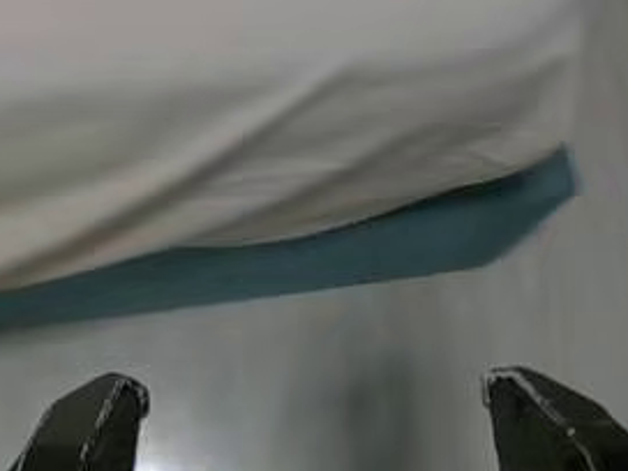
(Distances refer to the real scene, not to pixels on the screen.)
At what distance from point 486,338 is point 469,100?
0.35 meters

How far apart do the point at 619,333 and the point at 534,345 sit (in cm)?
6.7

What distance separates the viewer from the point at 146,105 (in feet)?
1.25

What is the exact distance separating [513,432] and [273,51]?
294 mm

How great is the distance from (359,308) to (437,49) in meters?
0.36

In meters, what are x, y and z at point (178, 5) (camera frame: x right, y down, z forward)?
(-0.054, -0.090, 0.377)

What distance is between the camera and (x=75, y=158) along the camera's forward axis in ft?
1.25

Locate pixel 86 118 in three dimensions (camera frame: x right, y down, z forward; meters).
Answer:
(-0.091, -0.046, 0.376)

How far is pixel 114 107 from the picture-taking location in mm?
377

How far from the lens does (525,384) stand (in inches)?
3.98

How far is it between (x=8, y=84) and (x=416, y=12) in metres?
0.16

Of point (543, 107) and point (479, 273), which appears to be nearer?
point (543, 107)

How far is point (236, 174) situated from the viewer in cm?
41.0

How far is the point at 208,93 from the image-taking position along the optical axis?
0.38 m

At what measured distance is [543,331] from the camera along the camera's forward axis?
72.4 cm

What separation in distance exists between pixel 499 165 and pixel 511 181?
95mm

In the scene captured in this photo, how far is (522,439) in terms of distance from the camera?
0.10 meters

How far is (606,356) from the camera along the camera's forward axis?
28.41 inches

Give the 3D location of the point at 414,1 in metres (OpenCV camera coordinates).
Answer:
(0.039, -0.092, 0.385)
